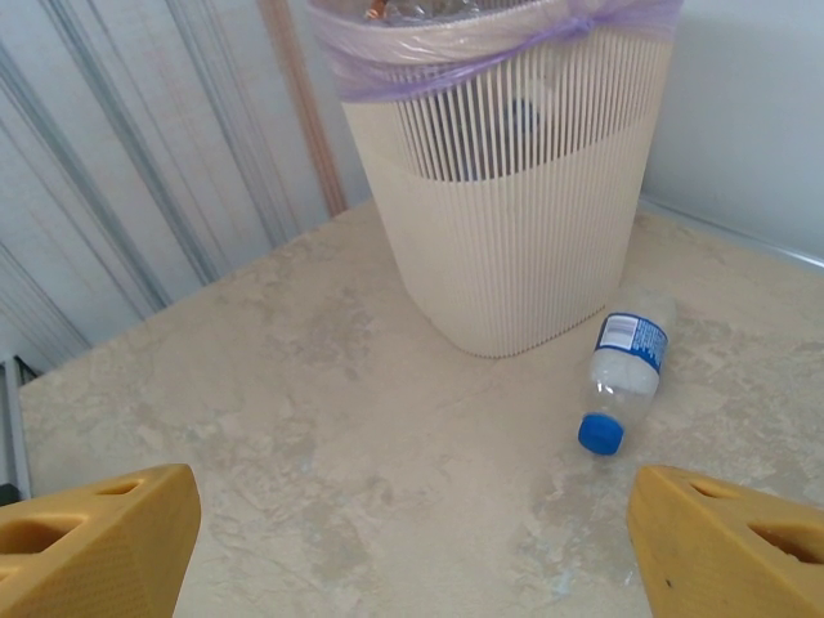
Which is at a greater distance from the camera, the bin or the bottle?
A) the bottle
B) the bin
A)
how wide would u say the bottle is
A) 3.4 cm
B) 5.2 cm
B)
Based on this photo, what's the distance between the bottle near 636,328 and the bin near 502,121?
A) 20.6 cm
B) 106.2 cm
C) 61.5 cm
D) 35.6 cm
A)
